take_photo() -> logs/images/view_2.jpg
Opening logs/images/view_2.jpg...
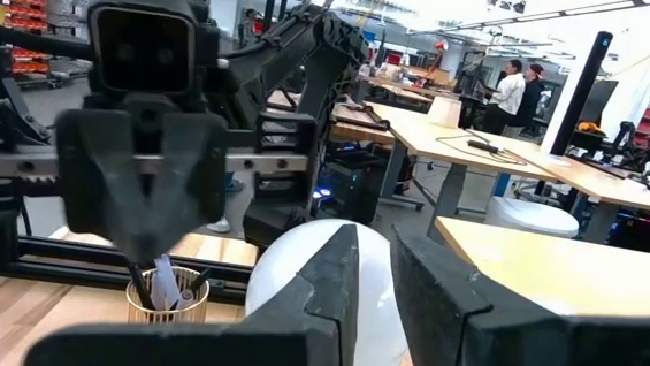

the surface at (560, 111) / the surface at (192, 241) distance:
277 centimeters.
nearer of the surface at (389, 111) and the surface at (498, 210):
The surface at (498, 210).
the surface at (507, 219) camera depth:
170 centimeters.
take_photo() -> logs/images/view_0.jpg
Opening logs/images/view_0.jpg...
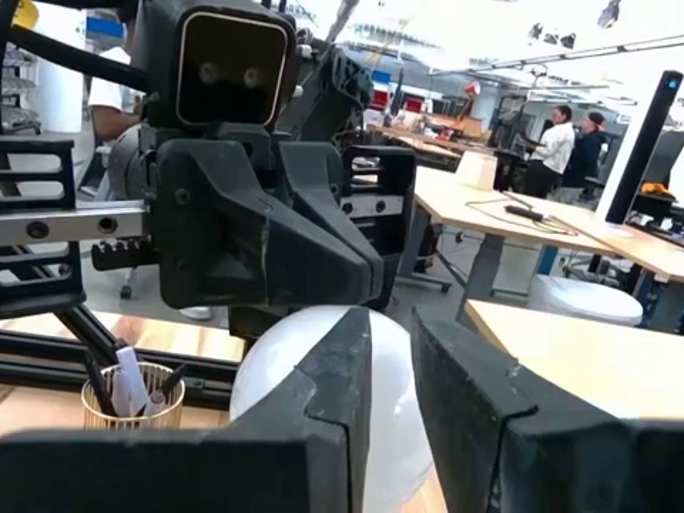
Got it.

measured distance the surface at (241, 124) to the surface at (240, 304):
8 centimeters.
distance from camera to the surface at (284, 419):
6 centimeters.
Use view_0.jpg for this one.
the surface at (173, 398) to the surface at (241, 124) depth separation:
20 centimeters.
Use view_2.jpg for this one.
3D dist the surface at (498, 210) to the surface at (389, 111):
123 centimeters.
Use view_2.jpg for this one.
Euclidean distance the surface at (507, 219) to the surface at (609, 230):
108 centimeters.
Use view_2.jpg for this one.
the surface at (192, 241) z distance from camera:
66 centimeters.
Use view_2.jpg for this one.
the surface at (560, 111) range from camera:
257 centimeters.
